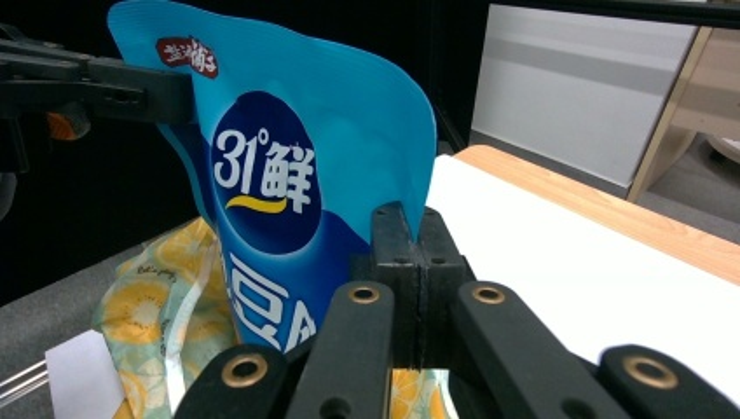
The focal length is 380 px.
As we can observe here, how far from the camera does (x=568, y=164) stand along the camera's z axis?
4.863 feet

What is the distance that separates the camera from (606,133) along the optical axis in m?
1.321

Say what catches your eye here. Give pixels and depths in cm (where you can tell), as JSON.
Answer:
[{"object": "pouch", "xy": [288, 201], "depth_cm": 16.5}, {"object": "patterned bag", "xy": [164, 295]}]

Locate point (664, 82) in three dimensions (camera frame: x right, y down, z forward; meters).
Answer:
(0.891, -0.382, 1.135)

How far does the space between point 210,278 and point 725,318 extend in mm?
412

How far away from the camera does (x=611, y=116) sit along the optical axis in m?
1.284

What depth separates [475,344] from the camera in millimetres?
61

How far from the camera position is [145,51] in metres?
0.163

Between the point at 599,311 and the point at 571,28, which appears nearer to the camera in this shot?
the point at 599,311

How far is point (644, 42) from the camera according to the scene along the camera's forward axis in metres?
1.129

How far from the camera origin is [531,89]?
1.460 metres

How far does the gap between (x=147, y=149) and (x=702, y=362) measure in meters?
1.261

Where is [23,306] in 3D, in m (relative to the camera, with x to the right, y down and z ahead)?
(-1.115, 0.314, 1.217)

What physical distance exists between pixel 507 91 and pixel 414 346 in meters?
1.640

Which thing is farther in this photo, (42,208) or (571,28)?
(571,28)

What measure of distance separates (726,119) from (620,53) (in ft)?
1.147

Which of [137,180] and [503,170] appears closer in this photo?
[503,170]

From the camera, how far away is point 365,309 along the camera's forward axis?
0.219ft
